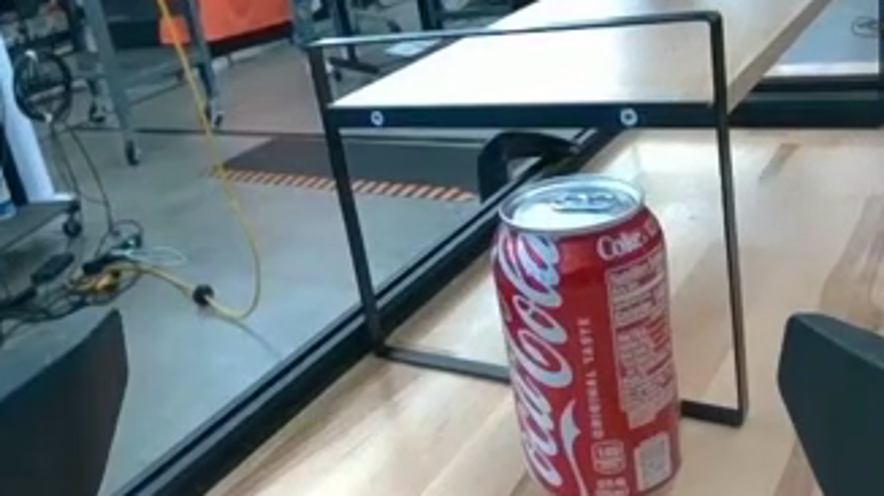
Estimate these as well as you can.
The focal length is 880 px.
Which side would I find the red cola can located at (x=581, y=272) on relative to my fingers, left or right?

right

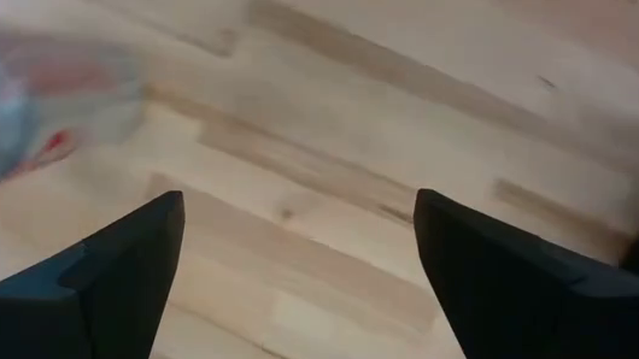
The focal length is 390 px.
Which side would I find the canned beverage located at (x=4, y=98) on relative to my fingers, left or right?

left

